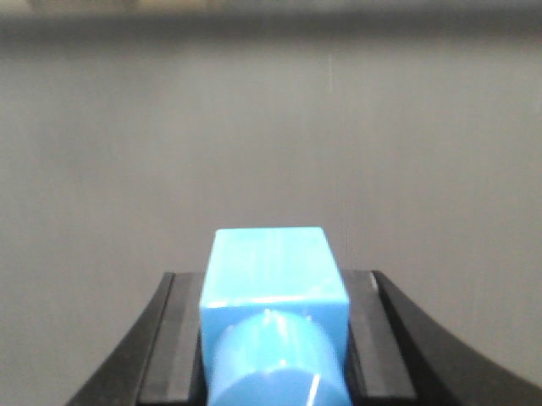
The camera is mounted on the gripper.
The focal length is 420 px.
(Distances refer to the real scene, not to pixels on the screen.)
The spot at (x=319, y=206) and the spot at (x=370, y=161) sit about 10.6 centimetres from each other.
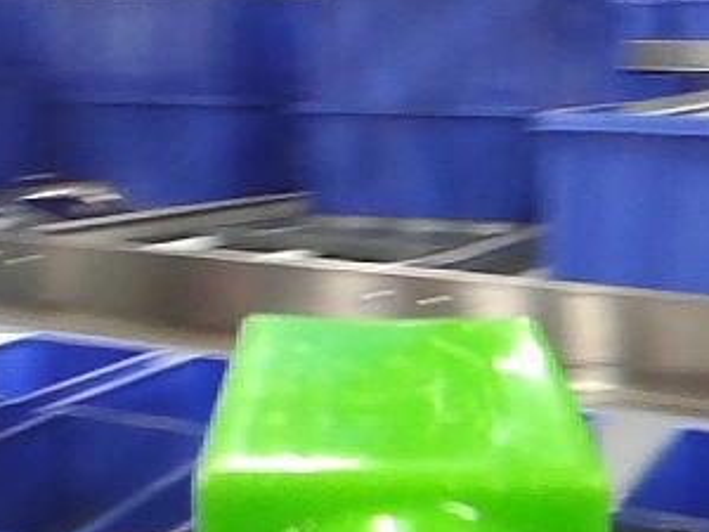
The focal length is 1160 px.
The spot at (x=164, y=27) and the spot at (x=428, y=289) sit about 80.2 centimetres from each other.
